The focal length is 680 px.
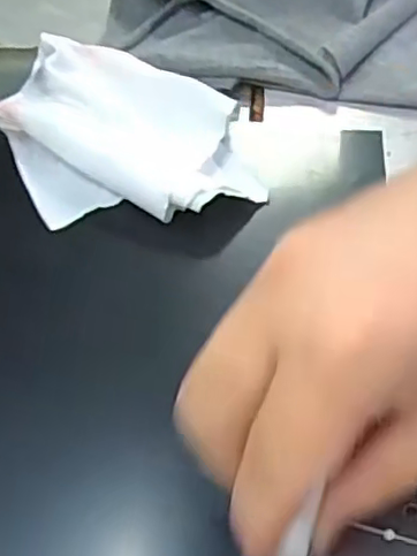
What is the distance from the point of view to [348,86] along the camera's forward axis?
1.112ft

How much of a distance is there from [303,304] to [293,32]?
25.1 centimetres

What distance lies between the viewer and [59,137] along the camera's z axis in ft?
1.019

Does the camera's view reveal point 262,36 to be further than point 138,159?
Yes

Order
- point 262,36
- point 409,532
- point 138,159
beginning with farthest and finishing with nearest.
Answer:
point 262,36 → point 138,159 → point 409,532

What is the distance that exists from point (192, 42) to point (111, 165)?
9.7 centimetres

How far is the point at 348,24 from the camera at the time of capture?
0.361 meters

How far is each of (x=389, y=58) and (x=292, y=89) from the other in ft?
0.176

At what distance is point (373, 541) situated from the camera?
20.0 centimetres

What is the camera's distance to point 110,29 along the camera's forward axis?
38.8 cm

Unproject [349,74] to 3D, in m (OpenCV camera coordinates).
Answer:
(0.070, -0.099, 0.343)

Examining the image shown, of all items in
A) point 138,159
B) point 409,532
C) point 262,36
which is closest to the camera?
point 409,532

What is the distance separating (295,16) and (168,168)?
12.8cm

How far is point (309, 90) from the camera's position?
0.343 m

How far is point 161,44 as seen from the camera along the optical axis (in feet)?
1.201

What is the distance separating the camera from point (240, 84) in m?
0.349

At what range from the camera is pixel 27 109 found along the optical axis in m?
0.315

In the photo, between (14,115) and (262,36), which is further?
(262,36)

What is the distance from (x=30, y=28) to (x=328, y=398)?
32.1cm

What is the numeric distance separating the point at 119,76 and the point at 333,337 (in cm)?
21.6

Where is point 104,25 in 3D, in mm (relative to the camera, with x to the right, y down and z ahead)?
(-54, -133, 393)

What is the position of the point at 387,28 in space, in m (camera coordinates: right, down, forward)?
(0.094, -0.127, 0.362)
